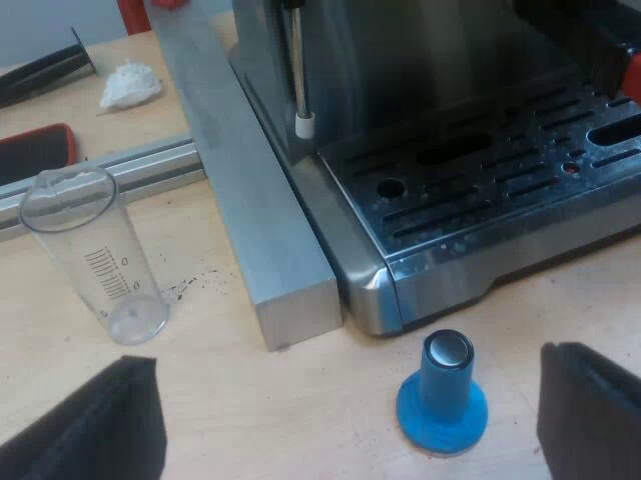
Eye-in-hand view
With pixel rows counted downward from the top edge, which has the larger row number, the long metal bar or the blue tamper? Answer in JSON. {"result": "the blue tamper"}
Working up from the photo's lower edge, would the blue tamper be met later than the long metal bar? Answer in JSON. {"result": "no"}
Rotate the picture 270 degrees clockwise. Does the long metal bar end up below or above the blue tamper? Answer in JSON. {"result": "below"}
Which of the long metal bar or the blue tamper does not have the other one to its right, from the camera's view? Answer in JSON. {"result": "the blue tamper"}
